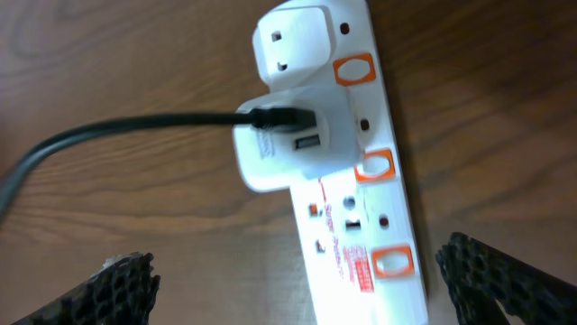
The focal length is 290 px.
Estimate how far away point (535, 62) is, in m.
0.15
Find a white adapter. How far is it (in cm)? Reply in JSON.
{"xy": [283, 158], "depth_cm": 14.8}
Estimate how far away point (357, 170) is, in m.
0.17
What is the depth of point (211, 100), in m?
0.24
